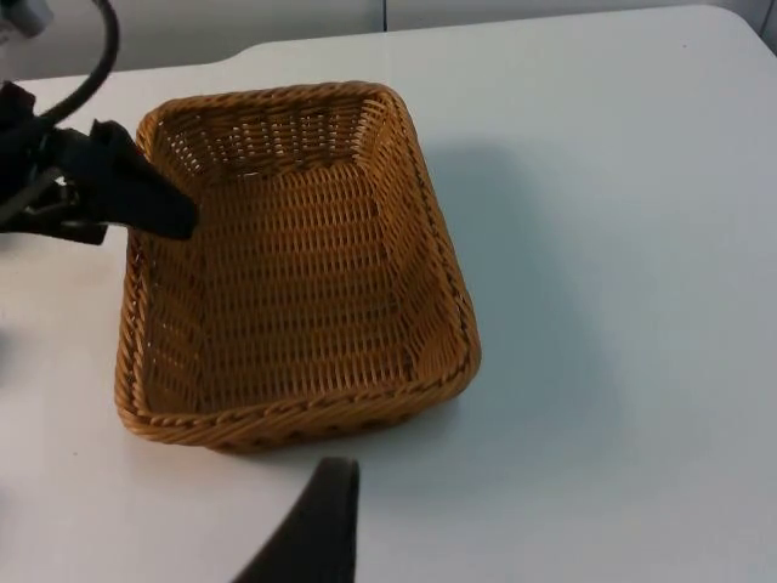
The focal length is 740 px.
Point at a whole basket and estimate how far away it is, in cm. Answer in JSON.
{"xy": [293, 269], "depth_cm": 53.1}
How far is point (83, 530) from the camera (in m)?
0.413
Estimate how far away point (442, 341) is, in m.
0.438
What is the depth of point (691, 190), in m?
0.581
